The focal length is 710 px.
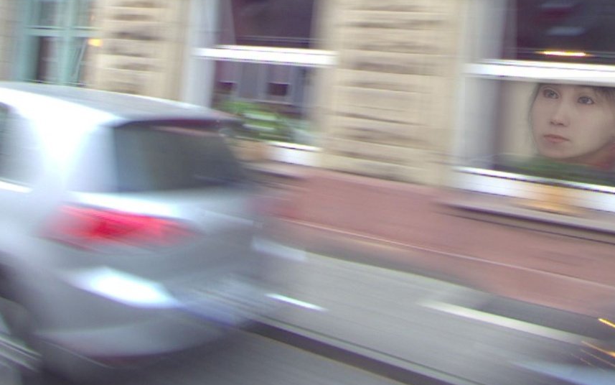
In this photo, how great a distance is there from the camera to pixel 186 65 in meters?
7.91

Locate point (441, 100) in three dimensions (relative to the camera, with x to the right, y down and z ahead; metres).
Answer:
(1.17, -0.76, 6.06)

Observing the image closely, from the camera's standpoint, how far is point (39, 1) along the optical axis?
9.65 meters

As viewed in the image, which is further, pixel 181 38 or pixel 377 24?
pixel 181 38

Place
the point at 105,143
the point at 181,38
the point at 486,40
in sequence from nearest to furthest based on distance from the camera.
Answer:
the point at 105,143 → the point at 486,40 → the point at 181,38

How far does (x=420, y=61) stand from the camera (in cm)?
612

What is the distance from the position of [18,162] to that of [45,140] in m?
0.23

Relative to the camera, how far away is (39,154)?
3423mm

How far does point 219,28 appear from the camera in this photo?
26.7 ft

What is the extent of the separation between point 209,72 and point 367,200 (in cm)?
284

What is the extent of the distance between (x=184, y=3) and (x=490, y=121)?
3591mm

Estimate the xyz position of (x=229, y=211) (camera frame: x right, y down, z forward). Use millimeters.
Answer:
(-402, 94, 3733)

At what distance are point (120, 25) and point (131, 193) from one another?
5455mm

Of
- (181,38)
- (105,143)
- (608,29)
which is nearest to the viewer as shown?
(105,143)

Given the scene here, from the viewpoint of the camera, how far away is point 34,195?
3.33 m

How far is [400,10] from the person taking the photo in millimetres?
6223

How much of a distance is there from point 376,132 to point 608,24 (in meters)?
11.2

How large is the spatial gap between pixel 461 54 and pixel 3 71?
6593 millimetres

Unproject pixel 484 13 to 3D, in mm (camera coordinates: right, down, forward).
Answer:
(1591, -1538, 6170)

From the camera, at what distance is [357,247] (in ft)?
21.2

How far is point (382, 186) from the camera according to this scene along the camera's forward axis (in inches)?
249

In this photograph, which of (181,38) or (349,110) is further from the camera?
(181,38)

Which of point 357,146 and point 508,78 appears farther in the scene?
point 357,146
